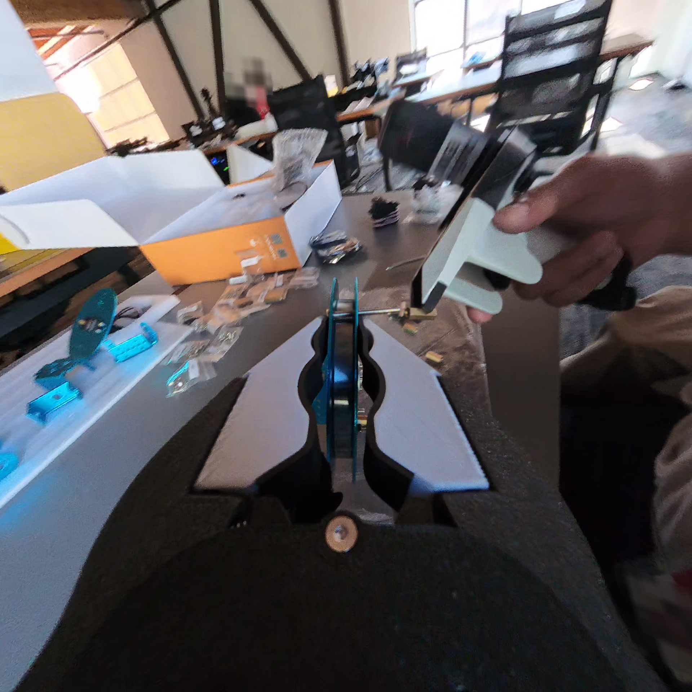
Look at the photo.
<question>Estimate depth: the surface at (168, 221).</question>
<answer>around 58.7cm</answer>
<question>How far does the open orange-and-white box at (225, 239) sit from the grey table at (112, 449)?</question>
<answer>around 33.1cm</answer>
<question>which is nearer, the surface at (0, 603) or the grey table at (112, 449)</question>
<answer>the surface at (0, 603)</answer>
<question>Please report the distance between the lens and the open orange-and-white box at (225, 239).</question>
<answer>around 47.1cm</answer>
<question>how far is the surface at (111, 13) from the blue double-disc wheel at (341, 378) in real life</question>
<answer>around 851.5cm</answer>
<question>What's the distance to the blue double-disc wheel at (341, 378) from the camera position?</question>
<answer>around 12.4cm</answer>
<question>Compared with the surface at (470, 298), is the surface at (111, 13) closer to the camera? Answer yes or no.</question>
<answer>no</answer>
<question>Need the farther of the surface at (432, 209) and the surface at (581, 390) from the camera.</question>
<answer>the surface at (432, 209)</answer>
